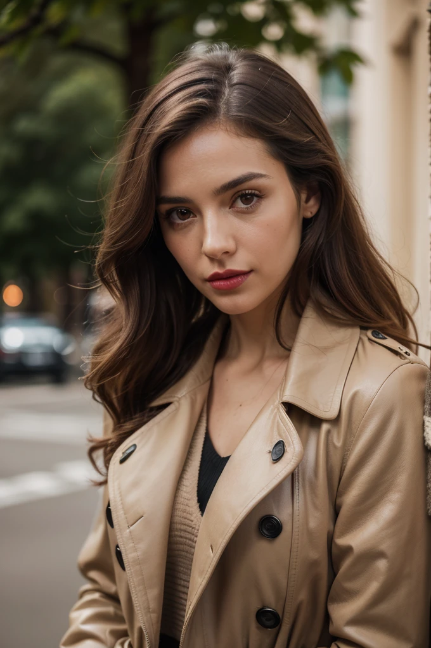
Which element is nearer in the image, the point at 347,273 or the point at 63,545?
the point at 347,273

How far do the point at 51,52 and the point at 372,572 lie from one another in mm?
6134

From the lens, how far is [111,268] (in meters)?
2.31

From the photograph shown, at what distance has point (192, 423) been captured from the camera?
86.5 inches

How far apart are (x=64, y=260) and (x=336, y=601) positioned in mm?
25194

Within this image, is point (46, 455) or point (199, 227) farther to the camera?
point (46, 455)

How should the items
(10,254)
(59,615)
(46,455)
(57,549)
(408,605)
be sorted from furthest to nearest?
(10,254) > (46,455) > (57,549) > (59,615) > (408,605)

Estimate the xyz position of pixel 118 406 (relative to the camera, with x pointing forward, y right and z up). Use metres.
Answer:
(2.42, -0.31, -0.27)

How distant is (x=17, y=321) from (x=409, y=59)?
14462 mm

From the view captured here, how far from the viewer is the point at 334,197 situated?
2076 mm

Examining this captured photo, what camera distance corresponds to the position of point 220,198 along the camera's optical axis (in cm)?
192

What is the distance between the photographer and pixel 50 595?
5.33 metres

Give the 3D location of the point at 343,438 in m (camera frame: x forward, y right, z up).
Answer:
(1.77, 0.30, -0.27)

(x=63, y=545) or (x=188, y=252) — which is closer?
(x=188, y=252)

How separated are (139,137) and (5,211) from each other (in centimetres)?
2396

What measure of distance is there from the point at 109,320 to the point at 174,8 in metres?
3.23

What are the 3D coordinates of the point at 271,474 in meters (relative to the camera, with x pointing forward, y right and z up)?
(1.77, 0.13, -0.35)

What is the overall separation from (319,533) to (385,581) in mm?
185

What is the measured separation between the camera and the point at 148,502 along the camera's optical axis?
2.03m

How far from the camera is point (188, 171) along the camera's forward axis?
1942 millimetres

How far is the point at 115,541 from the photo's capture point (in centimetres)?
222

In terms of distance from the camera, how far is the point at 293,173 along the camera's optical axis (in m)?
1.99

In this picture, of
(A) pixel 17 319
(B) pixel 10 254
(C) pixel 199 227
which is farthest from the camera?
(B) pixel 10 254
